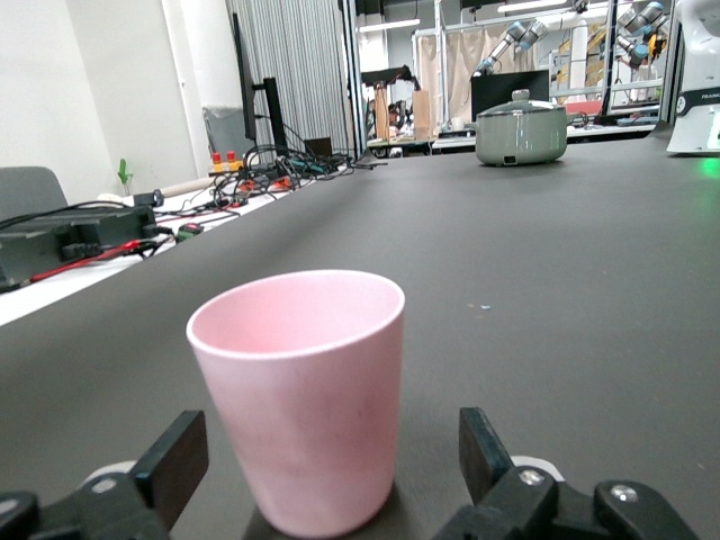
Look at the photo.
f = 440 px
- What distance separates the pink cup from the camera? Report lengths in cm. Just the number.
= 13.6
- what's the in-plane offset to the pink cup from the tool tip's line
Report lengths in cm.
= 1.1 to the left, 1.5 up
